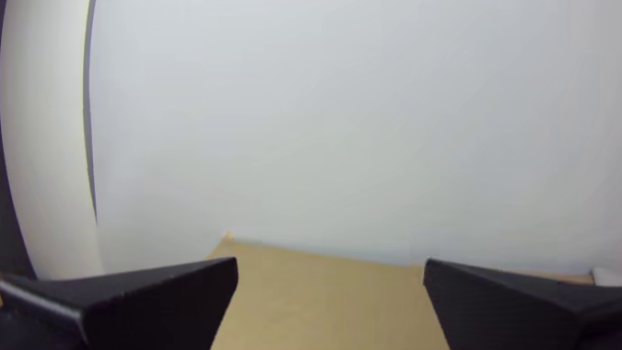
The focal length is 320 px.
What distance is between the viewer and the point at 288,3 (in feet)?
1.782

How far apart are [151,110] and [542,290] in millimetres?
727

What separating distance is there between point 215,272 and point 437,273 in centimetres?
7.0

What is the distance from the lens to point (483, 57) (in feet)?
1.712

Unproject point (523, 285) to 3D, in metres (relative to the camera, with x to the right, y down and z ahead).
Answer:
(0.047, 0.025, 0.057)

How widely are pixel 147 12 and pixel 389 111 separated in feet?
1.872

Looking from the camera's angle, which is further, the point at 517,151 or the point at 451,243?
the point at 451,243

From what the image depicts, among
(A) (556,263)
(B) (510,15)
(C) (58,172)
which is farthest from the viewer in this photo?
(C) (58,172)

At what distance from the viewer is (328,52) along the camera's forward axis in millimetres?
561

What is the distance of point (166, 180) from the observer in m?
0.671

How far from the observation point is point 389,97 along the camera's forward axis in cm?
57.0

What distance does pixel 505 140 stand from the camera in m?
0.561

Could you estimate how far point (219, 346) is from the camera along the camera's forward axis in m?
0.394

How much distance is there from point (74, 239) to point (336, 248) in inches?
32.26

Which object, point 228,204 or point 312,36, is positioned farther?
point 228,204

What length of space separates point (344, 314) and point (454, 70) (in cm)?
48.6

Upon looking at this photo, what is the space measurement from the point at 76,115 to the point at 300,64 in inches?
24.38

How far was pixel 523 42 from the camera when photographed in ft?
1.626

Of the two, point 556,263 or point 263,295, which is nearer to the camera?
point 263,295

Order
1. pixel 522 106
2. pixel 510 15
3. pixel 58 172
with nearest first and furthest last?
1. pixel 510 15
2. pixel 522 106
3. pixel 58 172

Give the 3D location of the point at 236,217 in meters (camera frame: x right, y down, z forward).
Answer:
(-0.161, 0.092, 0.671)

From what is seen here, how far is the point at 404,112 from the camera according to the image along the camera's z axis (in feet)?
1.884

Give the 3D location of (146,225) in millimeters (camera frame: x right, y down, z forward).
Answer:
(-414, 122, 714)
